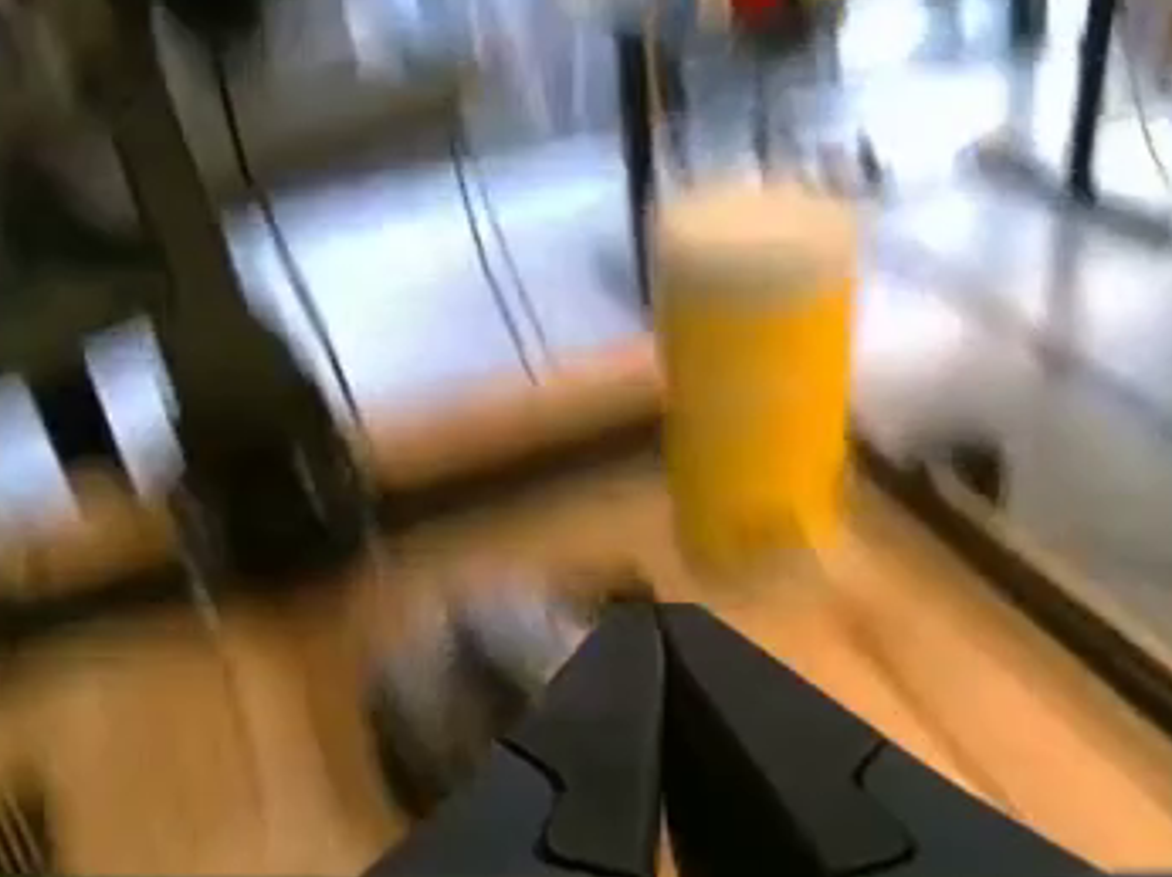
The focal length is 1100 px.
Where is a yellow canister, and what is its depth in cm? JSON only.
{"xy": [753, 238], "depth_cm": 53.7}
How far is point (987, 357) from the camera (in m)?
2.514
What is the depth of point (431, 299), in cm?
308.2
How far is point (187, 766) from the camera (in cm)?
57.1
